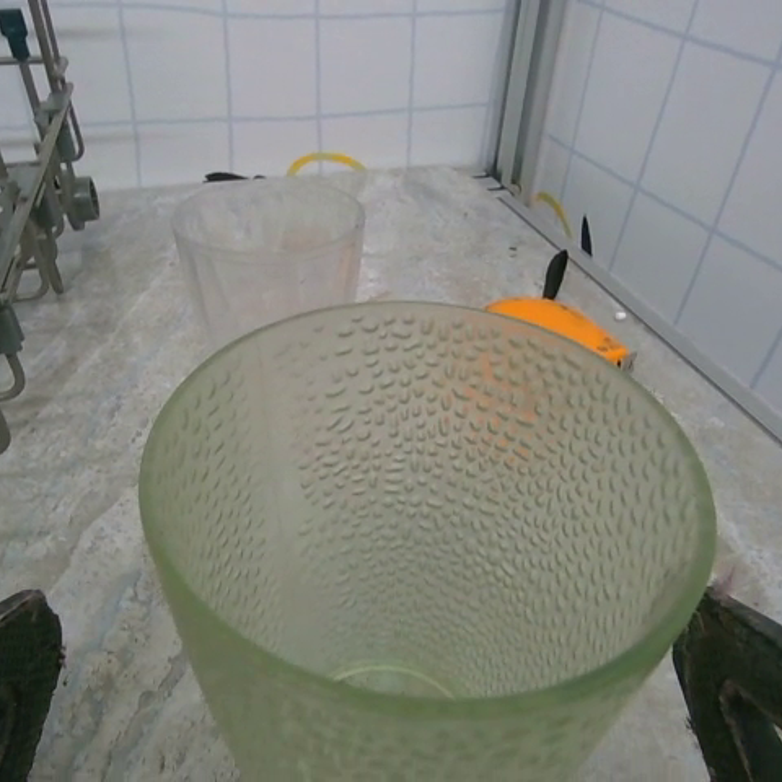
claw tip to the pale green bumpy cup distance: 0.054m
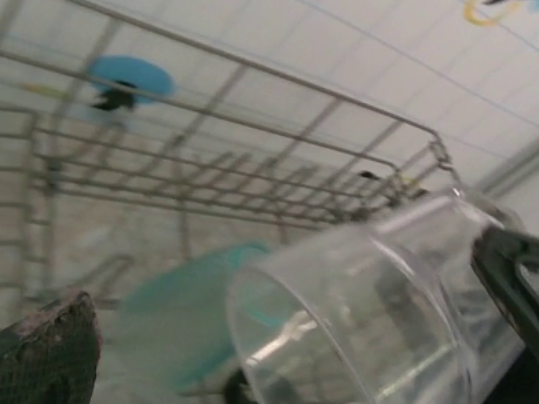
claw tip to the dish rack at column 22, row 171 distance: 0.419m
